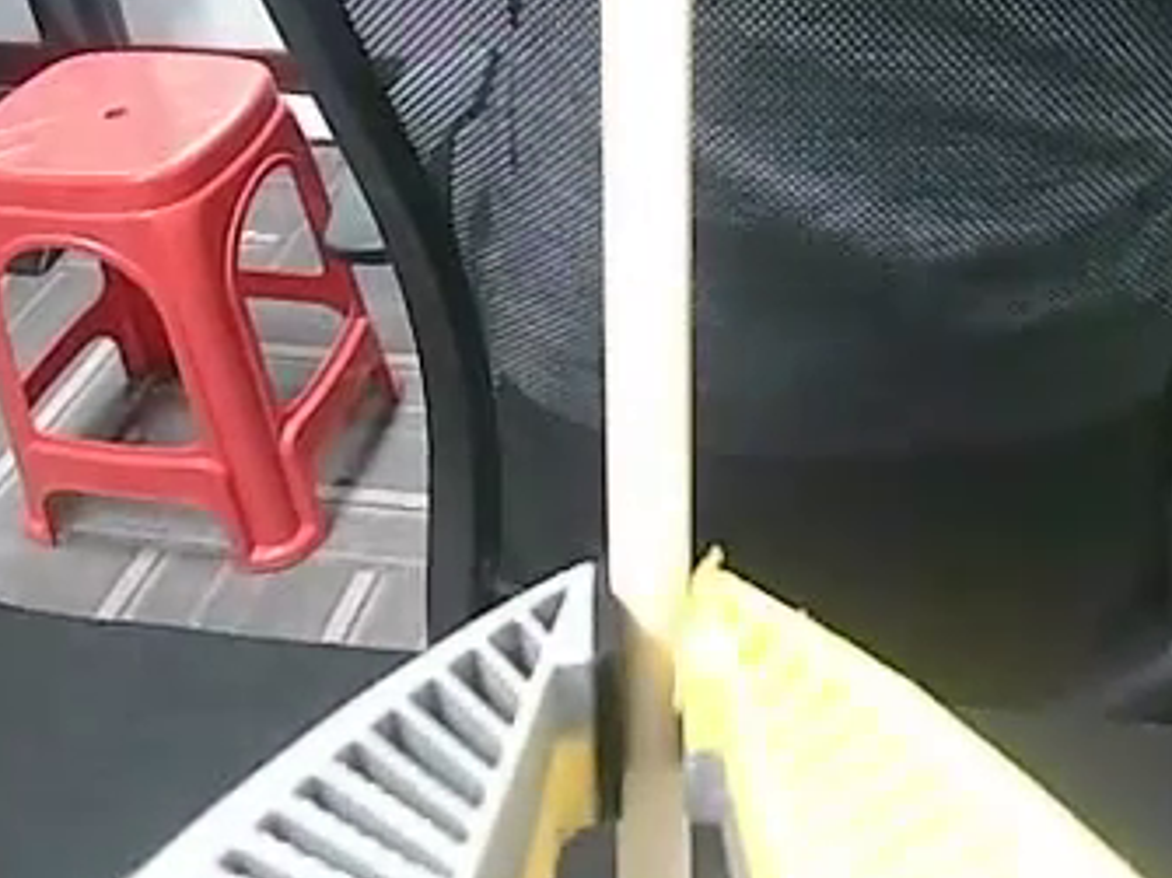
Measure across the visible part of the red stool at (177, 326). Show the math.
Actual size ~ 53.4 cm
Edges: (107, 55), (231, 533)
Size in pixels = sqrt((231 - 107)**2 + (533 - 55)**2) = 494 px
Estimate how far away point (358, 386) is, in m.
1.835
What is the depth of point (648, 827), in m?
0.142
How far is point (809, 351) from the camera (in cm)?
72.4
